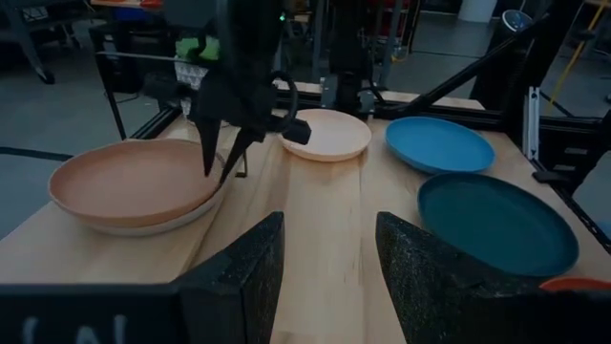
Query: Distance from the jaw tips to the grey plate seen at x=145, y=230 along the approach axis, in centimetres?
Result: 18.1 cm from the fingertips.
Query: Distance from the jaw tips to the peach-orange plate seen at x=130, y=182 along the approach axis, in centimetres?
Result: 28.2 cm from the fingertips.
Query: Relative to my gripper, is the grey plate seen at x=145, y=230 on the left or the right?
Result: Left, judging by the image.
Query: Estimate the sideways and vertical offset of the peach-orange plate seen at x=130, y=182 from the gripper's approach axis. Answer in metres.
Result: You'd move 0.246 m left and 0.092 m down.
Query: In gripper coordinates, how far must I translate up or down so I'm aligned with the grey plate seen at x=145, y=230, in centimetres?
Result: Shift 10.6 cm down.
